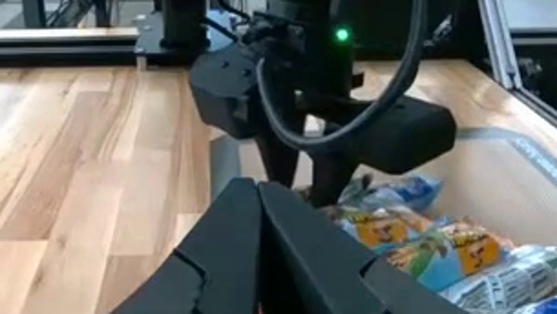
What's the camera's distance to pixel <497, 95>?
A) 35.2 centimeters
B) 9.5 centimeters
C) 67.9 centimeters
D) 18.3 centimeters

C) 67.9 centimeters

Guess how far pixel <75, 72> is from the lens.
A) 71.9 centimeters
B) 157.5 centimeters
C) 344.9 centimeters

A) 71.9 centimeters

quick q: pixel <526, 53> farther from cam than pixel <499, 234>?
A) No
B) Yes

B) Yes

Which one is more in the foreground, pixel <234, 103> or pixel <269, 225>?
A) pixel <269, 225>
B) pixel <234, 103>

A) pixel <269, 225>

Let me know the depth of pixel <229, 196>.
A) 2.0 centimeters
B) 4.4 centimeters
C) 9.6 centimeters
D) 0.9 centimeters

C) 9.6 centimeters

